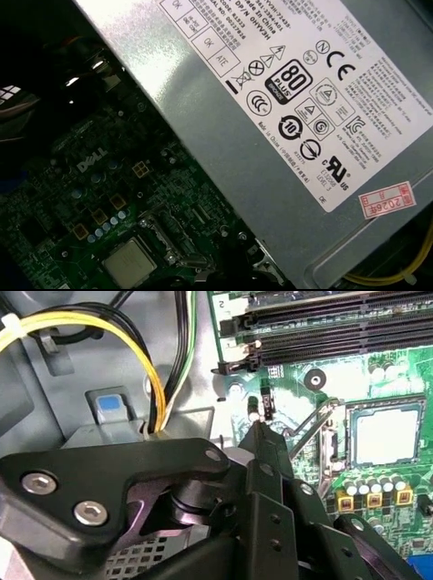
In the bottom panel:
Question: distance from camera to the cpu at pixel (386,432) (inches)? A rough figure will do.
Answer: About 8 inches.

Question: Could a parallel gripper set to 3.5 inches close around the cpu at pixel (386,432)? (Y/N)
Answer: Y.

